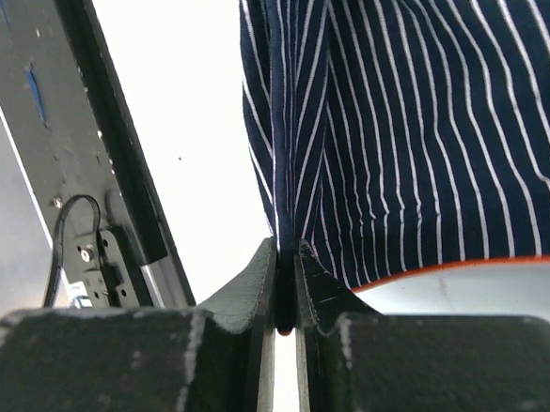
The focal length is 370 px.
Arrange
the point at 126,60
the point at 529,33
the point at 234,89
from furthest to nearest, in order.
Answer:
1. the point at 126,60
2. the point at 234,89
3. the point at 529,33

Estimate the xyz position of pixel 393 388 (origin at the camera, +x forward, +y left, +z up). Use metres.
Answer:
(0.030, -0.010, -0.015)

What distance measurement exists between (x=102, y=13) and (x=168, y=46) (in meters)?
0.06

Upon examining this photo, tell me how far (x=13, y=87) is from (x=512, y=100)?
355 millimetres

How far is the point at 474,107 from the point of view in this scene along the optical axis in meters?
0.13

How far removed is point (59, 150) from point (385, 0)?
0.27 m

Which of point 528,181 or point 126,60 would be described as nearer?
point 528,181

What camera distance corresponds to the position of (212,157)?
21.5 centimetres

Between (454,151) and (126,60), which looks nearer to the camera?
(454,151)

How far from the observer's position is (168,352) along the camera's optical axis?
33mm

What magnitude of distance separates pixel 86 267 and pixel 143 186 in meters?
0.10

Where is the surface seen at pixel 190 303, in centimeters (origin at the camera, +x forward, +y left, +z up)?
(27.8, 6.3, -7.3)

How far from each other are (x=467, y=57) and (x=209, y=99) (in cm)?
13.1

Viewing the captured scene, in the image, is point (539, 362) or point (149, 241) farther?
point (149, 241)

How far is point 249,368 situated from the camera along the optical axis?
0.174ft

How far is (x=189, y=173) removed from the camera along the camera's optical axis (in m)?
0.23

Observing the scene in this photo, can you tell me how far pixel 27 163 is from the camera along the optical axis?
12.79 inches

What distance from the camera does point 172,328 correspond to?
0.03 meters

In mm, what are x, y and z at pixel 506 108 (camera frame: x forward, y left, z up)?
(127, -82, 35)

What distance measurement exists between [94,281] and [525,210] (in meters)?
0.31

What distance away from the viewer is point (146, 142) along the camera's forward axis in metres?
0.24

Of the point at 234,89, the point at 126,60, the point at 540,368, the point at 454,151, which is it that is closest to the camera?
the point at 540,368

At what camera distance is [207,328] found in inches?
1.39
